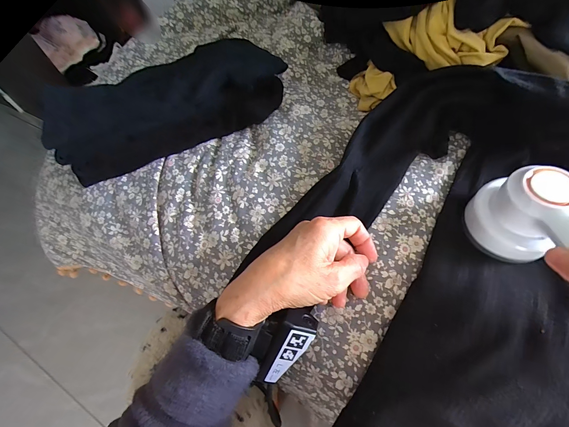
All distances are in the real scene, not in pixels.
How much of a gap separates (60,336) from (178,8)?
0.914 m

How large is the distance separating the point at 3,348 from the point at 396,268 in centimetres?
109.6

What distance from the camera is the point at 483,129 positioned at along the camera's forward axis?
0.313 m

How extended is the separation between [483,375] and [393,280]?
0.097 metres

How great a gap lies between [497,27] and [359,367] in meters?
0.362

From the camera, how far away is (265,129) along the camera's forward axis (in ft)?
1.183

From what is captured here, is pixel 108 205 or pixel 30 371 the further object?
pixel 30 371

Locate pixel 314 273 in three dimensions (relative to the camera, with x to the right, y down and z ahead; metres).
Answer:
(0.023, 0.047, 0.214)

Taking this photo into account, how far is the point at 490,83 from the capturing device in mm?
265

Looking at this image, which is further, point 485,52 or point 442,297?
point 485,52

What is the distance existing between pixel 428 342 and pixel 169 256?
28.0 cm

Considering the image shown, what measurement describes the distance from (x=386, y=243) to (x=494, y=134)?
0.599 feet

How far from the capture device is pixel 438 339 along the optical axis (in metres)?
0.237

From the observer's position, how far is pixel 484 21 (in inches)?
11.00

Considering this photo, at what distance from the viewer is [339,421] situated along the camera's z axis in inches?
9.54

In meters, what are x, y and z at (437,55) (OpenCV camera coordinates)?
(0.170, -0.176, 0.306)

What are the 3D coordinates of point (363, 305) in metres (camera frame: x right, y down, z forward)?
(0.074, 0.087, 0.261)

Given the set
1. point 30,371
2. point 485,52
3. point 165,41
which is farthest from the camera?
point 30,371

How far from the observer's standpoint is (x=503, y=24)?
27.7 centimetres

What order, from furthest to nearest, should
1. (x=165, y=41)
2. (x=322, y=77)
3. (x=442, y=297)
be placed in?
(x=165, y=41) → (x=322, y=77) → (x=442, y=297)

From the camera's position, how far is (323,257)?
0.226 metres

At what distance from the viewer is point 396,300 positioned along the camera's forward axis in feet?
0.852
